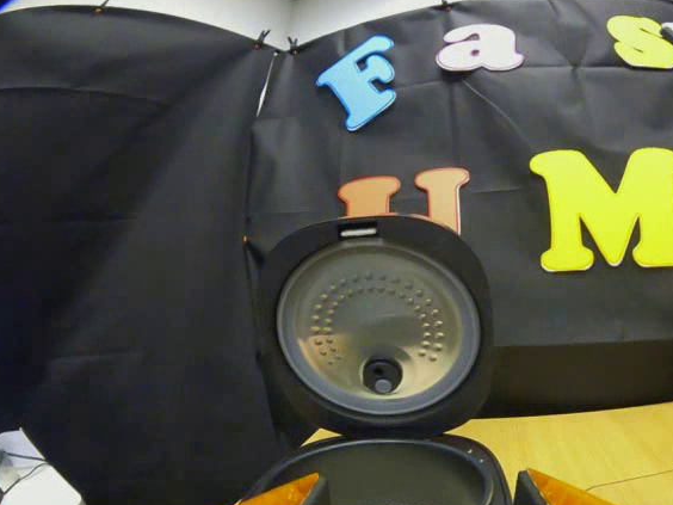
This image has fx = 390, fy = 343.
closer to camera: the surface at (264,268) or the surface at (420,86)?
Of the two, the surface at (264,268) and the surface at (420,86), the one nearest the camera is the surface at (264,268).
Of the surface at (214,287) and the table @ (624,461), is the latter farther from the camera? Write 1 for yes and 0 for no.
0
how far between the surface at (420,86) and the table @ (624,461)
Measured point to point, the surface at (420,86) and the table @ (624,461) are 1.027 metres apart.
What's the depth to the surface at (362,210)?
From where the picture was taken, the surface at (362,210) is about 0.907 metres away.
